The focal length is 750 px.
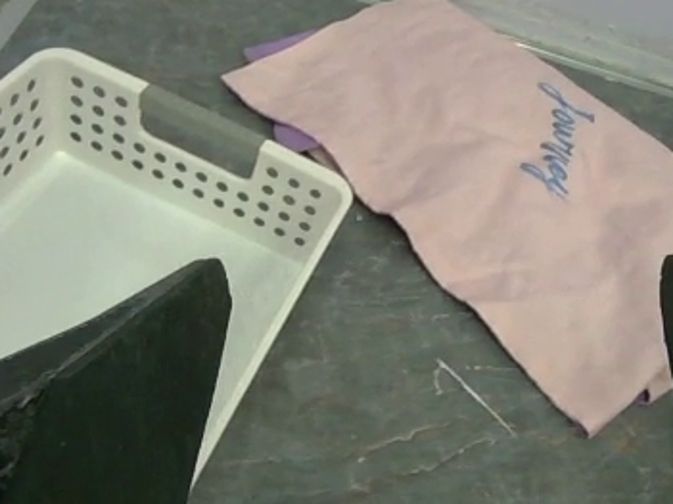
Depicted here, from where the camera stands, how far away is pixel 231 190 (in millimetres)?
496

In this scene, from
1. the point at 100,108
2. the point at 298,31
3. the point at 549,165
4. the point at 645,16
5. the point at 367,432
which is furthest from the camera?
the point at 645,16

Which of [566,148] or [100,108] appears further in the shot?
[566,148]

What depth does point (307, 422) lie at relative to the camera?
45.5 cm

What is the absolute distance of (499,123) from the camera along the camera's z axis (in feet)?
2.003

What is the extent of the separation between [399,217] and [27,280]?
23.6 cm

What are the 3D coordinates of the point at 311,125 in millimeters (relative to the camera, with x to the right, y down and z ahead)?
(-18, -98, 580)

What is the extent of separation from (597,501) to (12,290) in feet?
1.217

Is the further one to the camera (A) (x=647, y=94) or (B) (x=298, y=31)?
(A) (x=647, y=94)

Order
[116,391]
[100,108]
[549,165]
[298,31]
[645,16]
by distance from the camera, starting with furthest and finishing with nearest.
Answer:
[645,16] > [298,31] > [549,165] > [100,108] > [116,391]

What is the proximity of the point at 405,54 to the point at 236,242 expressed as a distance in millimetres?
251

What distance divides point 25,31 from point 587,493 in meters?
0.527

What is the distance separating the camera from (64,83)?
486 millimetres

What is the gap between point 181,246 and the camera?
50.6 cm

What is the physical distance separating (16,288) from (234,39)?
0.286 m

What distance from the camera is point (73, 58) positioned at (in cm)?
47.2

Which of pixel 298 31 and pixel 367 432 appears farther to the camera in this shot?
pixel 298 31

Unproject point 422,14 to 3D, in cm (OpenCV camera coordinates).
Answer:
(8.1, -22.7, 69.4)

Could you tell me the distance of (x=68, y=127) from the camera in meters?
0.510

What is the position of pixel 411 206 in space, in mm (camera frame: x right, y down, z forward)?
(55, -34, 546)

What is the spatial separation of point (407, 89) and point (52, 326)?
0.328m

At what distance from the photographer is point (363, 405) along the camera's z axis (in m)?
0.468

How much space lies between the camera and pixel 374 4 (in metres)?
0.722
